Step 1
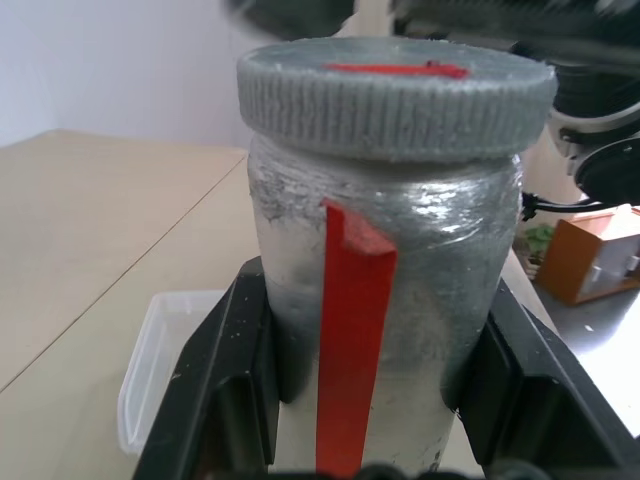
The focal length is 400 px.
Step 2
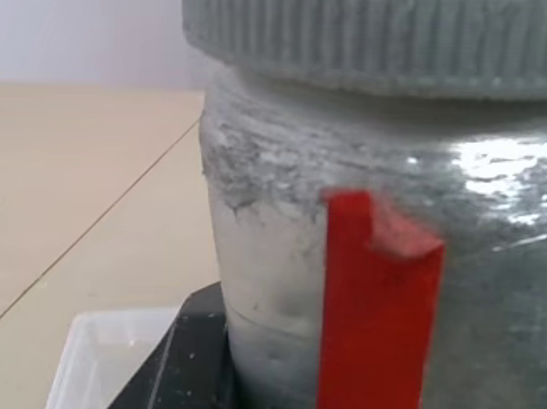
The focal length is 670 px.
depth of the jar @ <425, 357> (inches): 2
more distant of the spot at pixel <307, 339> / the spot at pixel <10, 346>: spot at pixel <10, 346>
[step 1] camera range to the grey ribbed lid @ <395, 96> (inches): 2
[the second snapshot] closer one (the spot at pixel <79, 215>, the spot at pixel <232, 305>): spot at pixel <232, 305>
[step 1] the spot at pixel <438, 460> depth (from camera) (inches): 3
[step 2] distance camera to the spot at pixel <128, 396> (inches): 3
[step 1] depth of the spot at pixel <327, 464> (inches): 3
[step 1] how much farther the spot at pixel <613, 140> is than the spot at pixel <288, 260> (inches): 7
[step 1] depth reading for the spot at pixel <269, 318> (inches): 3
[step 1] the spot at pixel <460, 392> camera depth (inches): 3
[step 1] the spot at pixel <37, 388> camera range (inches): 10
